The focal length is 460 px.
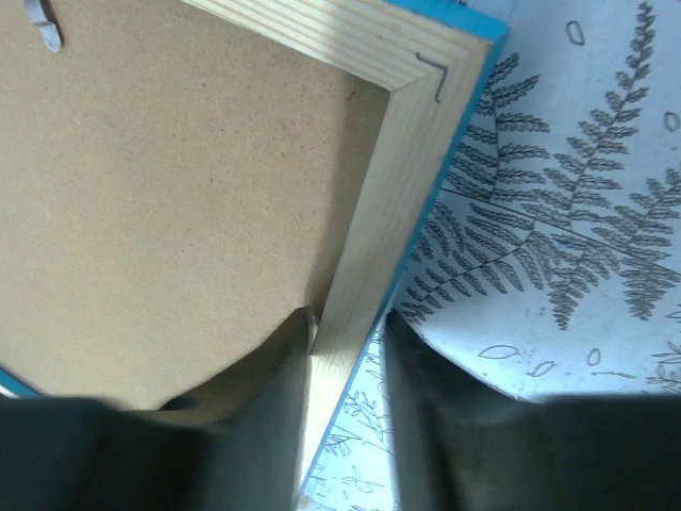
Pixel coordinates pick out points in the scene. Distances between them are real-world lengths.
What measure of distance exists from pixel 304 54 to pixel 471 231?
0.200 feet

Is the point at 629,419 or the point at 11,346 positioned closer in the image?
the point at 629,419

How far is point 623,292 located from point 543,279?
0.019 m

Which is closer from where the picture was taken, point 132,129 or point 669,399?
point 669,399

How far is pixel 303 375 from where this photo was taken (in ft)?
0.417

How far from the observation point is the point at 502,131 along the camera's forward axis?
0.105 metres

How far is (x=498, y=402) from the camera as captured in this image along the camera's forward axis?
0.234ft

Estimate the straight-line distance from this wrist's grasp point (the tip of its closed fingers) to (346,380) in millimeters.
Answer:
23

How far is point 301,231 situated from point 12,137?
0.123 m

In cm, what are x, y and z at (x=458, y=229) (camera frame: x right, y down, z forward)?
(3.2, -0.7, 12.4)

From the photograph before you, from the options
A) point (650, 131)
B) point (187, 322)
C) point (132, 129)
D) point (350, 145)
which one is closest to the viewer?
point (650, 131)

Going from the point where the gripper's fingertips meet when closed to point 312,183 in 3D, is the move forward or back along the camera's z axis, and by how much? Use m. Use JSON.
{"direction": "back", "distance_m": 0.023}

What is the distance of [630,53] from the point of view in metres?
0.087

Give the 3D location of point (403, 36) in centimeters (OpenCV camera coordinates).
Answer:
(1.3, -4.3, 9.1)

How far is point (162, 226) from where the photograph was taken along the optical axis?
162 millimetres

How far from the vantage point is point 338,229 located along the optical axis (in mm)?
130

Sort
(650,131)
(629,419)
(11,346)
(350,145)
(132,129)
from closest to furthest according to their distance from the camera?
1. (629,419)
2. (650,131)
3. (350,145)
4. (132,129)
5. (11,346)

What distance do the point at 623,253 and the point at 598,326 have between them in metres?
0.023

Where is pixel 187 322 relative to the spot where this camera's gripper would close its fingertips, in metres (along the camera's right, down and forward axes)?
(-0.064, 0.007, 0.039)

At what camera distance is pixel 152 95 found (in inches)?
5.20

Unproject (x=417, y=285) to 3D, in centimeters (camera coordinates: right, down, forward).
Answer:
(2.4, 0.9, 14.0)

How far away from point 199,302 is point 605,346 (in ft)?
0.451

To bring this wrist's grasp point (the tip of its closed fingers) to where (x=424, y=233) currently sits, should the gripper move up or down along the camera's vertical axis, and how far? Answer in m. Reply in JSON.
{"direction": "up", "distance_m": 0.026}

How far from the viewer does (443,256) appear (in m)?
0.131

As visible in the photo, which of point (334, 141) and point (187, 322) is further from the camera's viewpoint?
point (187, 322)

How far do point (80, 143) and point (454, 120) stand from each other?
0.420 ft

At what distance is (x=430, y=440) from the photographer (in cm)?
6.1
